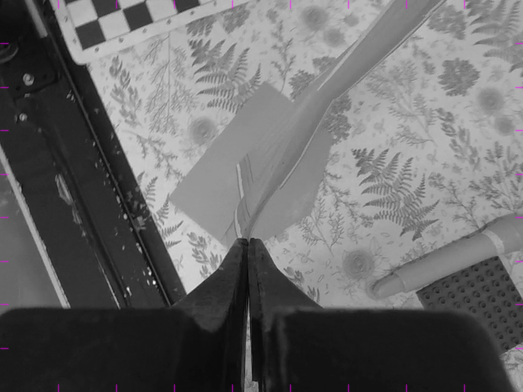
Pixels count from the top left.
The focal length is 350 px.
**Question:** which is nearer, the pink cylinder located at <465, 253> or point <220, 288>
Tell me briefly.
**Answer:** The closer one is point <220, 288>.

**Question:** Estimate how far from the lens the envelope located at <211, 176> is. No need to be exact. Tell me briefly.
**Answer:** 499 millimetres, roughly.

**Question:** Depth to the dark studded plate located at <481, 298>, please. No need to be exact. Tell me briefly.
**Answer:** It's 494 millimetres away.

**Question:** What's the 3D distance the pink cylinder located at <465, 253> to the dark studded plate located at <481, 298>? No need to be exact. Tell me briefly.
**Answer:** Close to 75 millimetres.

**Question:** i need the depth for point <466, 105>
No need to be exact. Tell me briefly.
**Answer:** I'd estimate 529 millimetres.

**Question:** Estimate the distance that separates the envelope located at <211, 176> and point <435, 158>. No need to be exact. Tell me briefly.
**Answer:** Looks like 325 millimetres.

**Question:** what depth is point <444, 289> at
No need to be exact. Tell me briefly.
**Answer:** Approximately 492 millimetres.

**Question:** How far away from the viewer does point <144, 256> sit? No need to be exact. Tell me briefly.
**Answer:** Approximately 486 millimetres.

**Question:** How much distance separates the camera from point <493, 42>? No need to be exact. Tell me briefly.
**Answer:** 540 millimetres or so.

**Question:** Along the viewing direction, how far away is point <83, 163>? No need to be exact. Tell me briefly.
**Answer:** It's about 490 millimetres away.

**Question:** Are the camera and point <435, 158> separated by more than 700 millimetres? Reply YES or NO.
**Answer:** NO

